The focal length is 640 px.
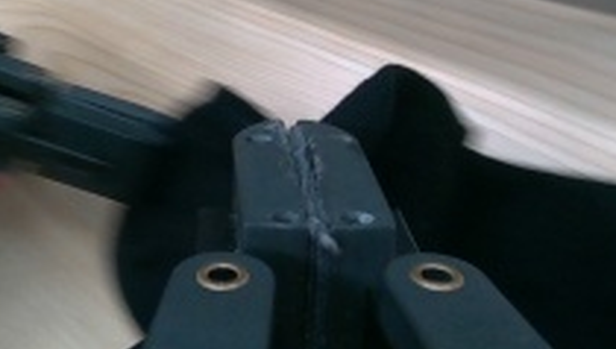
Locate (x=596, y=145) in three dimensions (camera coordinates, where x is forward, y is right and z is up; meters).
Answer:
(0.185, 0.079, 0.008)

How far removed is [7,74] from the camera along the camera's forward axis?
17.8 cm

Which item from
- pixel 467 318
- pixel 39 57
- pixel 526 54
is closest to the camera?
pixel 467 318

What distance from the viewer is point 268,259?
3.20 inches

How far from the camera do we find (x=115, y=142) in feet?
0.58

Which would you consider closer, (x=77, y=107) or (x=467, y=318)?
(x=467, y=318)

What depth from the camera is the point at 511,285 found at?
6.63 inches

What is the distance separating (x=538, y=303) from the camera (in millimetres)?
162

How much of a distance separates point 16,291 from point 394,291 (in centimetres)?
18.9

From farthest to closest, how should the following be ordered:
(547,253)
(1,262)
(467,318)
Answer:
(1,262), (547,253), (467,318)

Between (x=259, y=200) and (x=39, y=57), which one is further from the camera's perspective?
(x=39, y=57)

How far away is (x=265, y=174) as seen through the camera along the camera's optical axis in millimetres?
92

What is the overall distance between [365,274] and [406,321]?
0.01 m

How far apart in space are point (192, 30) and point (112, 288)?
112 millimetres

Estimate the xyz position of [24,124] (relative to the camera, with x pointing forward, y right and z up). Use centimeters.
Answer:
(16.9, -7.9, 1.4)

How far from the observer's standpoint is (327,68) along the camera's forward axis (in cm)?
22.7

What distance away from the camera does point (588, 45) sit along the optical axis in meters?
0.20

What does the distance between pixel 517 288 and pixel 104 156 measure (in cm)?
11.7

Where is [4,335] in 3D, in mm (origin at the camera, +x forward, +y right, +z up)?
(212, -105, -56)

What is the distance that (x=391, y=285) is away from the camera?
0.240ft

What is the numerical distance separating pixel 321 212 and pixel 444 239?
0.10 m

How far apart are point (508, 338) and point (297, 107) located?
0.17 m

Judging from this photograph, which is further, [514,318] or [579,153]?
[579,153]
